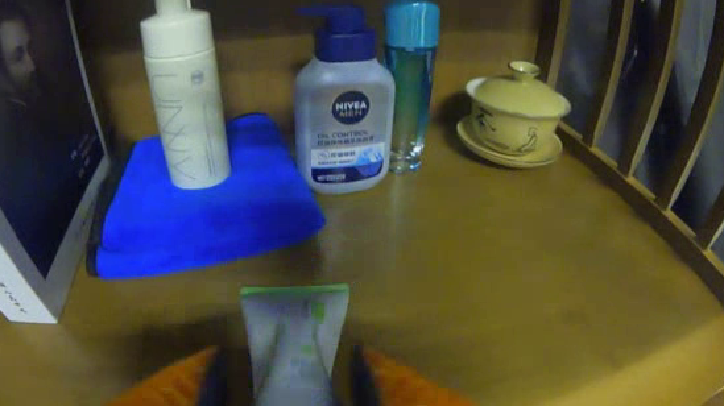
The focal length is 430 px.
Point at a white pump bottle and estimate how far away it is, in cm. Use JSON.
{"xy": [181, 69], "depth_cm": 23.0}
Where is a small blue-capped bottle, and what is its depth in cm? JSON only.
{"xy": [410, 12], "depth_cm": 23.2}
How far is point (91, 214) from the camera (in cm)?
27.1
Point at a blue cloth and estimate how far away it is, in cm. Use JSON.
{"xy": [176, 230], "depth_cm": 23.4}
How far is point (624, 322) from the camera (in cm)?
17.6
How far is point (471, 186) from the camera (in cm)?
29.2
